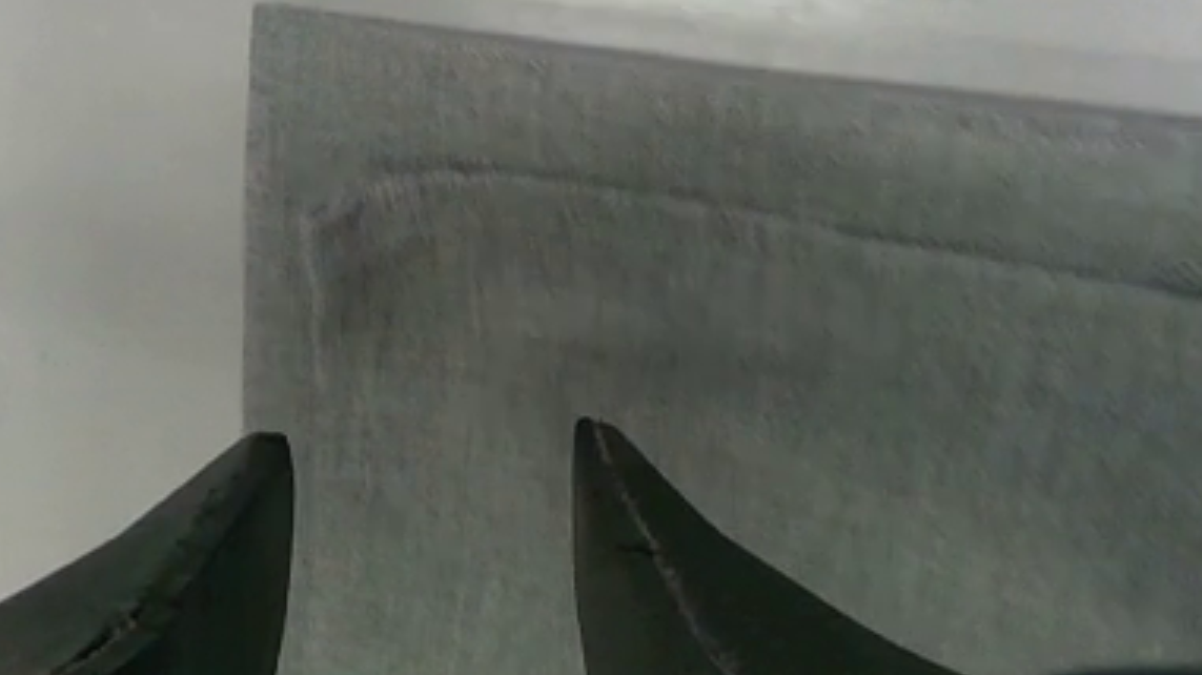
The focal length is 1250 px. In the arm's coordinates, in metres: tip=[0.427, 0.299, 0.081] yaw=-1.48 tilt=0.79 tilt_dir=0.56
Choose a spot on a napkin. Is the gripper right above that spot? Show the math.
Napkin: pixel (878, 348)
Spot straight below the gripper: (565, 371)
Gap right in the image: about 0.045 m
Gap up in the image: about 0.008 m
Image right, in the arm's axes = (cos(yaw), sin(yaw)) = (cos(-1.48), sin(-1.48)) = (0.091, -0.996)
Image up, in the arm's axes = (-sin(yaw), cos(yaw)) = (0.996, 0.091)
Move = gap right * image right + gap up * image up = 0.045 * (0.091, -0.996) + 0.008 * (0.996, 0.091) = (0.012, -0.044) m
New position = tip + move = (0.427, 0.299) + (0.012, -0.044) = (0.439, 0.255) m
Distance to move = sqrt(0.012^2 + (-0.044)^2) = 0.046 m
Lined up (within 0.02 m)? 0.046 >= 0.02, so no
